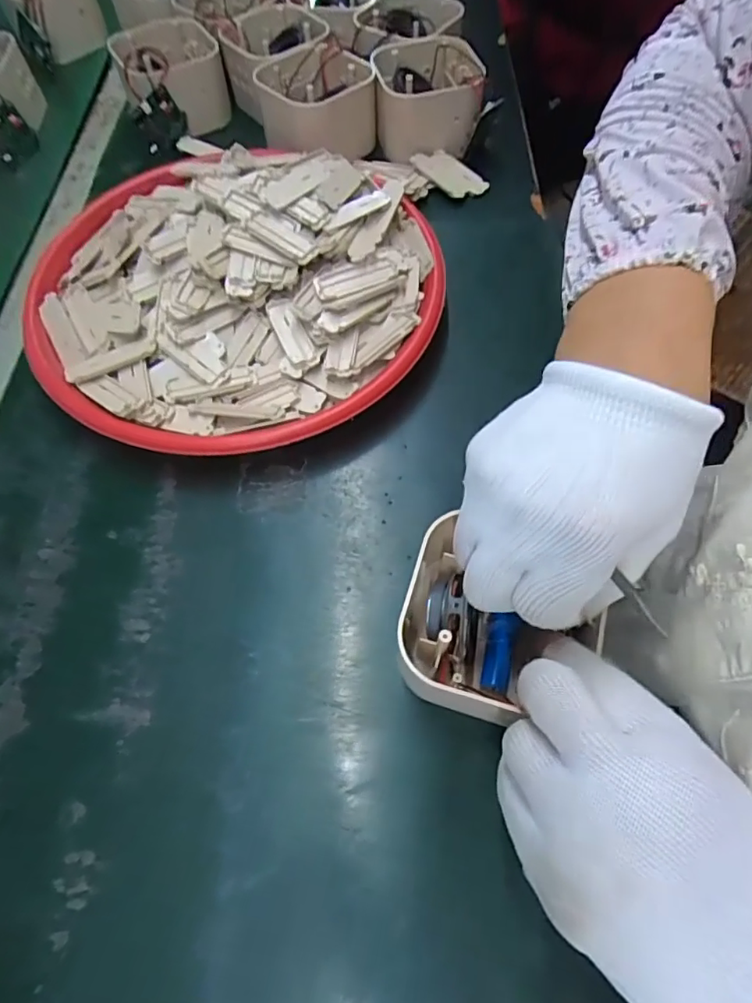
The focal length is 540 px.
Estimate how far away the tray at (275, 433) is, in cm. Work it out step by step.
Endpoints: (22, 309), (444, 309)
True span ~ 30.6 cm
Span in pixels = 444 - 22 = 422 px
Depth = focal length * true span / span in pixels = 540 * 30.6 / 422 = 39.2 cm
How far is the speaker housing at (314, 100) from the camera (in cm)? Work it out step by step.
Endpoints: (253, 85), (375, 85)
True span ~ 10.8 cm
Span in pixels = 375 - 253 = 122 px
Depth = focal length * true span / span in pixels = 540 * 10.8 / 122 = 47.8 cm
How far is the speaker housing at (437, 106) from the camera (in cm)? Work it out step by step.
Endpoints: (430, 36), (430, 154)
True span ~ 10.6 cm
Span in pixels = 154 - 36 = 118 px
Depth = focal length * true span / span in pixels = 540 * 10.6 / 118 = 48.5 cm
